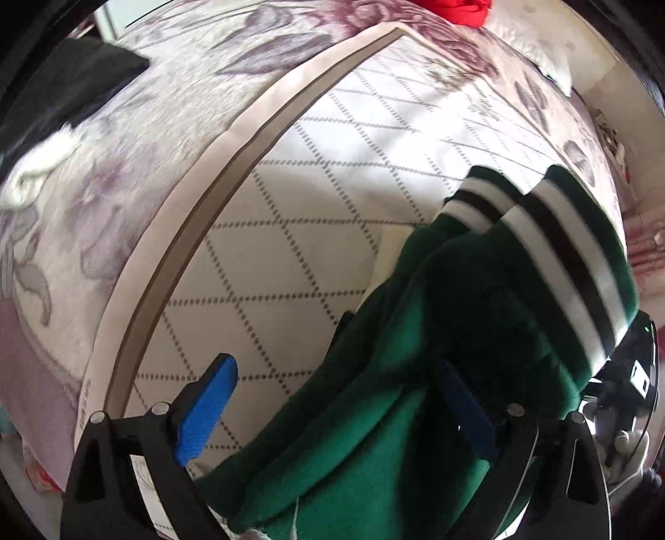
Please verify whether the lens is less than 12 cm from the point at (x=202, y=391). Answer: Yes
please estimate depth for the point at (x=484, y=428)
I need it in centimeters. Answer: 6.1 cm
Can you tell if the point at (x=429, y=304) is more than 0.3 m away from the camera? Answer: No
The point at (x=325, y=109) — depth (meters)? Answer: 0.202 m
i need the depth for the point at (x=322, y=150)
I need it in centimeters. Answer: 19.4 cm
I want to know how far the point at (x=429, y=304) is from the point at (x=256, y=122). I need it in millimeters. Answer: 206 mm
